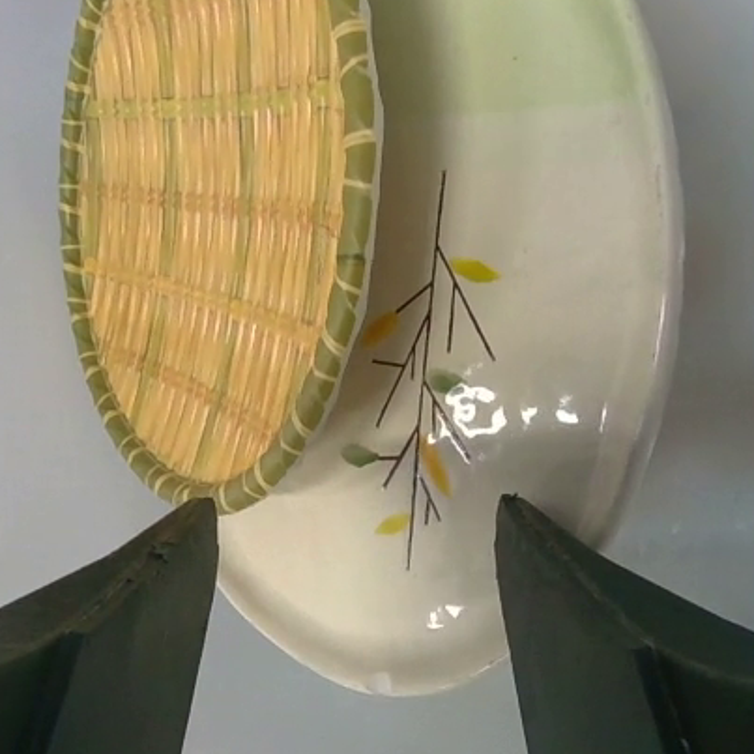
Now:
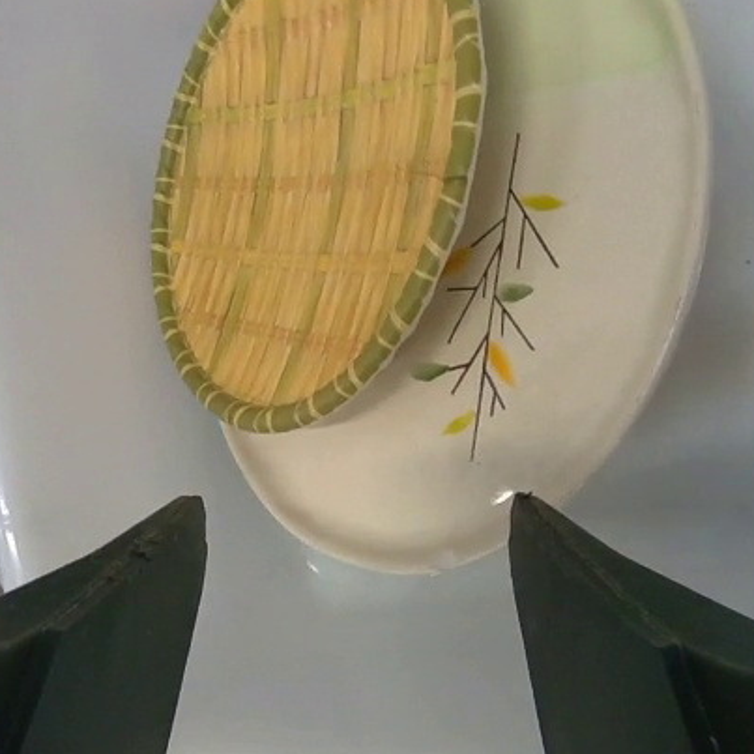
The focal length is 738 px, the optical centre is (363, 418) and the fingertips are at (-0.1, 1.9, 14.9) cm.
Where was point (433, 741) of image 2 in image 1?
out of view
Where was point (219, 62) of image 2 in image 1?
[108, 43]
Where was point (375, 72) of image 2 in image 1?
[268, 75]
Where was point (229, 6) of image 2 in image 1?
out of view
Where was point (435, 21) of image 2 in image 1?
[322, 23]
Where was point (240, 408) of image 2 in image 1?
[161, 476]
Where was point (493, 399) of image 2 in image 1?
[427, 505]
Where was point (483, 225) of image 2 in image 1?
[408, 287]
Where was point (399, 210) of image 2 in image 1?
[303, 266]
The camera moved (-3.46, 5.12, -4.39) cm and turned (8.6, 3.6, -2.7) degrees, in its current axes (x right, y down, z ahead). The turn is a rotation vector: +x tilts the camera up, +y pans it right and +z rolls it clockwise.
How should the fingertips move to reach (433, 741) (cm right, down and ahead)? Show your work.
In image 1: out of view, so can't triangulate
Estimated depth ≈ 18.8 cm
Right of the camera = (x - centre x) · depth / focal length = (433 - 363) · 18.8 / 738 = 1.8 cm
Down from the camera = (y - centre y) · depth / focal length = (741 - 418) · 18.8 / 738 = 8.2 cm
Offset = (right, down, depth) - fingertips = (1.8, 8.2, 18.8) - (-0.1, 1.9, 14.9) = (1.9, 6.3, 3.9) cm
If I closed now, would that point be between the fingertips? no
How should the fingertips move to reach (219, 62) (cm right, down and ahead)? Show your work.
In image 1: (108, 43)
Lens distortion: small
Corrected for the turn = (108, 43) rotated by (-8.6, -3.6, 2.7) degrees = (88, 155)
Parallax in x = 88 - 219 = -131 px
Pixels from centre = 88 - 363 = -275 px
Depth = (focal length · move right - pixels from centre · move ahead) / parallax = (738 · (-3.46) - (-275) · (-4.39)) / (-131) = (-2553.48 - 1207.25) / (-131) = -3760.73 / (-131) = 28.7 cm
Right of the camera ≈ -5.6 cm
Down from the camera ≈ -14.0 cm
Offset = (right, down, depth) - fingertips = (-5.6, -14.0, 28.7) - (-0.1, 1.9, 14.9) = (-5.5, -15.9, 13.8) cm
If I closed now, would that point be between the fingertips? no
